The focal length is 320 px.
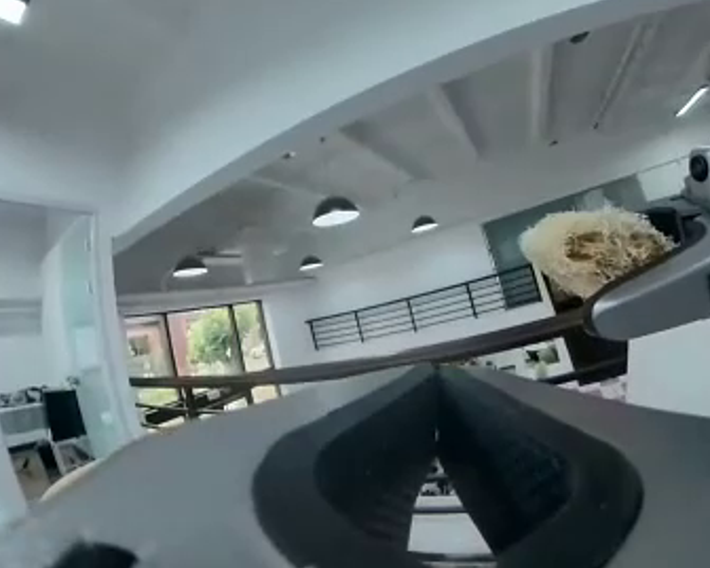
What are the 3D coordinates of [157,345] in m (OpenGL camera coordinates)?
(-3.964, -1.333, -6.339)

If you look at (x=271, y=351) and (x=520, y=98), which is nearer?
(x=520, y=98)

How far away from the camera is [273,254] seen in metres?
6.393

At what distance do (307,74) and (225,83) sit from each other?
0.704 m

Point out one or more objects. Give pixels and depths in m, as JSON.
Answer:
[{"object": "scrubber", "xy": [592, 241], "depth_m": 0.145}]

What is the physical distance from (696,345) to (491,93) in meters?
5.018

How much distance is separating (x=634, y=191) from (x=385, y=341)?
23.374ft

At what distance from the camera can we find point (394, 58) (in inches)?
47.19

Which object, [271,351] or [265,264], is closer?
[265,264]

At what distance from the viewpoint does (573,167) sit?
5.739m

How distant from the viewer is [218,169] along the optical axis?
181.7 centimetres

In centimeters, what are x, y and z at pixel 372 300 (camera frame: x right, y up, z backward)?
(44.8, -43.8, -832.5)

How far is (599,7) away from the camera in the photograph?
0.740m

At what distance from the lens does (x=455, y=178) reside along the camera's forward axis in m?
6.937

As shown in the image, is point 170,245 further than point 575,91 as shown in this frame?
Yes

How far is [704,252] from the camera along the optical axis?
3.92 inches

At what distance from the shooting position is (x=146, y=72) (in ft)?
7.654

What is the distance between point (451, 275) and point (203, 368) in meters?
5.975
